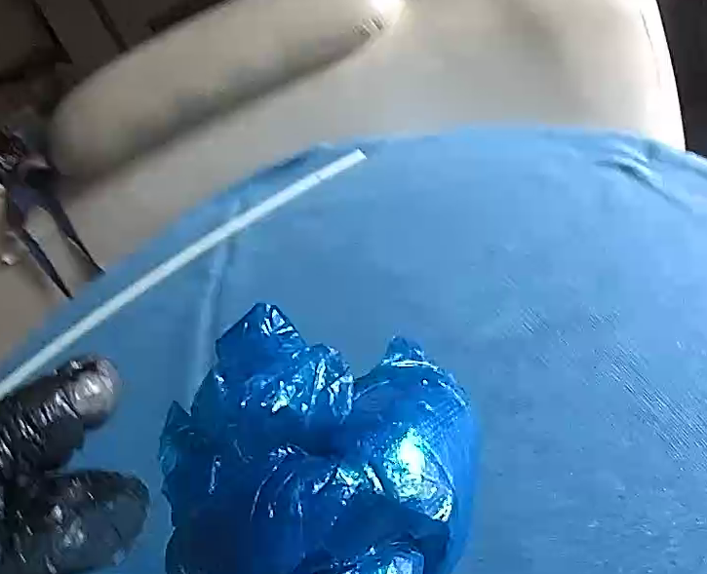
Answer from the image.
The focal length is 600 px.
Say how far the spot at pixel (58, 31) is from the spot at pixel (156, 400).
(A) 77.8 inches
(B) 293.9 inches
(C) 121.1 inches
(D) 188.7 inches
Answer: D
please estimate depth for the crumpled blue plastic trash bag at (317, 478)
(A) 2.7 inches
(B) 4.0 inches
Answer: B
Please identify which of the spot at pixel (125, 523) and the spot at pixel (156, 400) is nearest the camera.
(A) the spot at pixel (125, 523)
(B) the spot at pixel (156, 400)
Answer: A
